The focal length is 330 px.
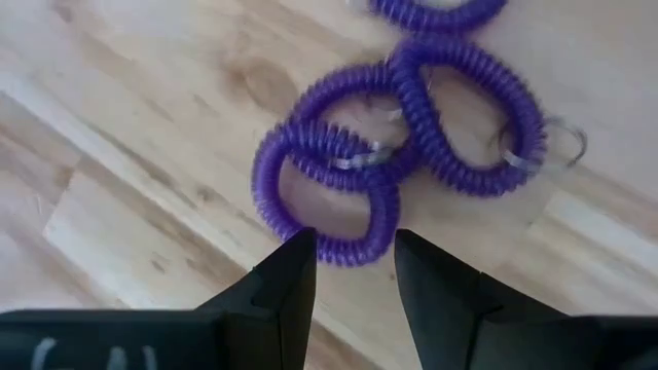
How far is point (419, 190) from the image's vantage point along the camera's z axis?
11.5cm

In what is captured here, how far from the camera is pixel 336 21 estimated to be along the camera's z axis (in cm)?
12.2

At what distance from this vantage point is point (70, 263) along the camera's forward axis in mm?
145

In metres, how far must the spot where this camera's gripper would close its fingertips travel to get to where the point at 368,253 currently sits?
0.005

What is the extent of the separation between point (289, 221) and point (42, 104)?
12.9 cm

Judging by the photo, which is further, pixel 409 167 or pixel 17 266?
pixel 17 266

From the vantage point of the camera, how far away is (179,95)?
135mm

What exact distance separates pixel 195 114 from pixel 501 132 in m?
0.114

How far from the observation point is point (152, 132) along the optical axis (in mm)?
137

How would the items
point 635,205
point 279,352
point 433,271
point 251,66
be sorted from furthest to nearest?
point 251,66 > point 635,205 > point 433,271 > point 279,352

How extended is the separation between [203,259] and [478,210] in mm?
105

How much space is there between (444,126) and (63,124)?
0.531ft

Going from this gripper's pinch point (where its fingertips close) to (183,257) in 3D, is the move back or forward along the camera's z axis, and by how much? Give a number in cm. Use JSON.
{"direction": "forward", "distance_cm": 2.4}

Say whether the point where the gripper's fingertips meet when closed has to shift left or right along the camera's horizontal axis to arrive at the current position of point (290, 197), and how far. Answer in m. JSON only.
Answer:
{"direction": "left", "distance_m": 0.025}

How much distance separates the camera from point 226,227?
130mm

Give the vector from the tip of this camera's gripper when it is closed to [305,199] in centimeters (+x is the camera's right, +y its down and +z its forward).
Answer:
(-2.0, -1.5, 1.4)

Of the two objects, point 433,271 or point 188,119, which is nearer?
point 433,271

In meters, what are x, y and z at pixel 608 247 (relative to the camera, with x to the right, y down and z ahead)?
(0.087, 0.018, 0.103)

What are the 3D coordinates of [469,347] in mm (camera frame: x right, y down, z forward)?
(26, 30, 62)

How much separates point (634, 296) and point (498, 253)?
1.61 inches

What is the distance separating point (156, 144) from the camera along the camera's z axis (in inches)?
5.39

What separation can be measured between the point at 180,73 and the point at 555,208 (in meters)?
0.147

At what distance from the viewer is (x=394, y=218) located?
0.362ft

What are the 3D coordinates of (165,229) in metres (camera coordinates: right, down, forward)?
(-0.068, 0.017, 0.136)

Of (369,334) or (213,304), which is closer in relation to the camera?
(213,304)

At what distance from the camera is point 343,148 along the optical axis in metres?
0.109

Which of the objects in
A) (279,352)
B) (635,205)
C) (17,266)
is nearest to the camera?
(279,352)
